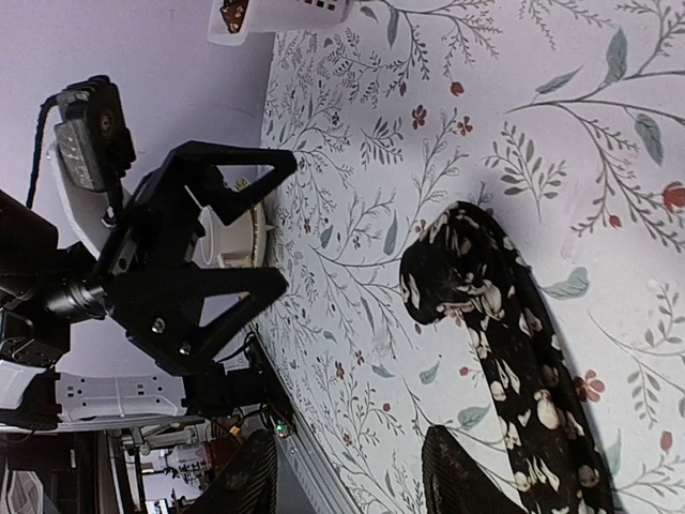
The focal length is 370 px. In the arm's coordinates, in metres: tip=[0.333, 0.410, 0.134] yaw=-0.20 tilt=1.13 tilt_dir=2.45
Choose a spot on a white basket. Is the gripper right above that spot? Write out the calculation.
White basket: pixel (264, 15)
Spot straight below the gripper: (561, 360)
Offset right in the image ≈ -0.180 m
Offset up in the image ≈ 0.262 m
Image right, in the arm's axes = (cos(yaw), sin(yaw)) = (cos(-0.20), sin(-0.20)) = (0.980, -0.199)
Image up, in the arm's axes = (-sin(yaw), cos(yaw)) = (0.199, 0.980)
Move = offset right × image right + offset up × image up = -0.180 × (0.980, -0.199) + 0.262 × (0.199, 0.980) = (-0.124, 0.293) m
Goal = tip + move = (0.333, 0.410) + (-0.124, 0.293) = (0.209, 0.703) m
Length of the move = √((-0.124)² + 0.293²) = 0.318 m
Lined up (within 0.02 m)? 0.318 ≥ 0.02, so no
